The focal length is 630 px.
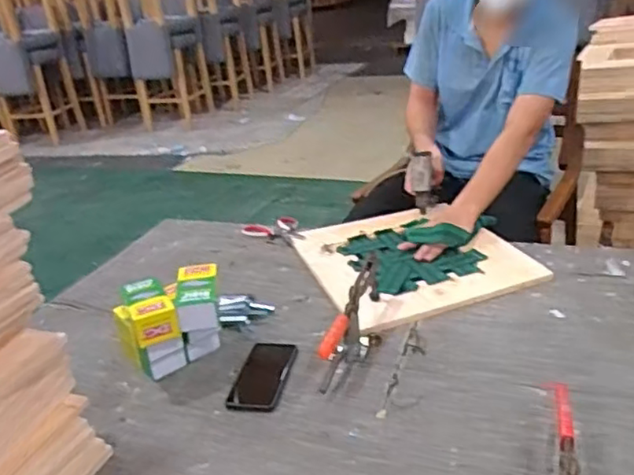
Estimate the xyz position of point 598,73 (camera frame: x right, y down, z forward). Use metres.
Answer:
(0.954, -0.557, 2.121)

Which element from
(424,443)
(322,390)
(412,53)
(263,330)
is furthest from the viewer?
(412,53)

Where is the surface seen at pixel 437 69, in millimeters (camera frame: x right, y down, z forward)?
(313, -435, 1620)

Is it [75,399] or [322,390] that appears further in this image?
[322,390]

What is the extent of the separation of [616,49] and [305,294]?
62.14 inches

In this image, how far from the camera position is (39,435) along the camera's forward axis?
0.782 metres

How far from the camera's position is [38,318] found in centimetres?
121.3

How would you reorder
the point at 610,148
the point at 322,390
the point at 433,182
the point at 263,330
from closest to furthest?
the point at 322,390 < the point at 263,330 < the point at 433,182 < the point at 610,148

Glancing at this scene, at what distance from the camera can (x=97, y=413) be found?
0.956m

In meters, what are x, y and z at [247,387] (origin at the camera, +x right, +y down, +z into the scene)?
(-0.108, 0.232, 0.970)

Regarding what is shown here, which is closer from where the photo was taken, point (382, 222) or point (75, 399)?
point (75, 399)

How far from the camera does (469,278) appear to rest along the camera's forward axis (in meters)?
1.191

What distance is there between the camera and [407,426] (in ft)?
2.836

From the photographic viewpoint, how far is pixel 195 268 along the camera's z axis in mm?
1019

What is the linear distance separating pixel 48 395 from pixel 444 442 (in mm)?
523

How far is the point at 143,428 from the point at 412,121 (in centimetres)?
107.6

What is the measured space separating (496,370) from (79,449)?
1.970 ft

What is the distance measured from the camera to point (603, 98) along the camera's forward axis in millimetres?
2065

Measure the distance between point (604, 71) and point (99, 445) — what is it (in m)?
1.991

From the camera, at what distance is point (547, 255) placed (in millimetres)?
1267

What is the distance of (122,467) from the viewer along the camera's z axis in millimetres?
850

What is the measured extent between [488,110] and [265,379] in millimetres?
953

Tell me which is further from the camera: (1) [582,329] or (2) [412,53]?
(2) [412,53]
